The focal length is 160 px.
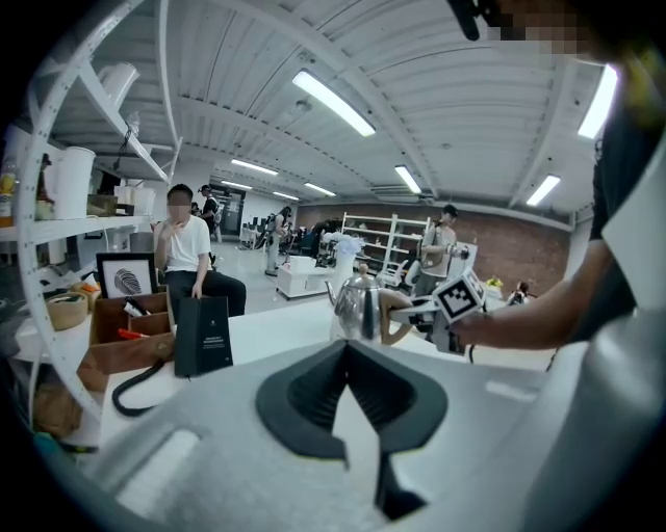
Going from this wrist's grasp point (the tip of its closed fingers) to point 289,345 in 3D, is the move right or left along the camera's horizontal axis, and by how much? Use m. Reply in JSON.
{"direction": "left", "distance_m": 0.141}

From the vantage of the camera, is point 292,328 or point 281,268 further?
point 281,268

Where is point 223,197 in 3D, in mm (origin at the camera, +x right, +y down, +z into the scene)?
(-3896, -2189, 4339)

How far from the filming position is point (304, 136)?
250.2 centimetres

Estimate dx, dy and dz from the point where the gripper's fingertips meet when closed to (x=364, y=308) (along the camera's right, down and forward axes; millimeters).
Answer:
(47, 45, 222)

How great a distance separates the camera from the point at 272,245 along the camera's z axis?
305.1 cm

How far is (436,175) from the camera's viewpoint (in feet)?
9.643

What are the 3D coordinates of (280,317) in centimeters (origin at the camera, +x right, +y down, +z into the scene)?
(-20.4, 18.8, 50.6)

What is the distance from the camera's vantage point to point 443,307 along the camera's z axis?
0.786 feet

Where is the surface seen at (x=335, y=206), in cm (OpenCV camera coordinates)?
(-14.0, -202.4, 538.7)

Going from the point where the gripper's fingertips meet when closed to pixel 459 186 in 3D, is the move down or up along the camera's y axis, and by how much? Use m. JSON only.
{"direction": "up", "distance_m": 1.921}

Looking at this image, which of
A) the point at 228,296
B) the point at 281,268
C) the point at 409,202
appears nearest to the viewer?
the point at 228,296

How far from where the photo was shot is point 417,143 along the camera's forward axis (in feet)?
6.927

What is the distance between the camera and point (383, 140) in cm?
227.8

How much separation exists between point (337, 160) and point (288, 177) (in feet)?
6.193

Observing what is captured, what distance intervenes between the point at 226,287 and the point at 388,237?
4.183 m

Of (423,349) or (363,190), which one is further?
(363,190)

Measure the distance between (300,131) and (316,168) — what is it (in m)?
1.632

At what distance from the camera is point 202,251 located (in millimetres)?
1054

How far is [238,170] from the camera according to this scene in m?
4.141

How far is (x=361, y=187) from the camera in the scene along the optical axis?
178.83 inches

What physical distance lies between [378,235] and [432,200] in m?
1.823

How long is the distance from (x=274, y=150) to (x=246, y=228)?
2.713 meters

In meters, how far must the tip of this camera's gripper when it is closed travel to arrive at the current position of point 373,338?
0.258

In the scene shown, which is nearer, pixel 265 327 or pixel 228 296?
pixel 265 327

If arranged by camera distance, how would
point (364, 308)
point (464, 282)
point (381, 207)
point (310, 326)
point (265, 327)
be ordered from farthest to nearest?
point (381, 207)
point (310, 326)
point (265, 327)
point (364, 308)
point (464, 282)

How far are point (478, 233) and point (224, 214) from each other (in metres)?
7.518
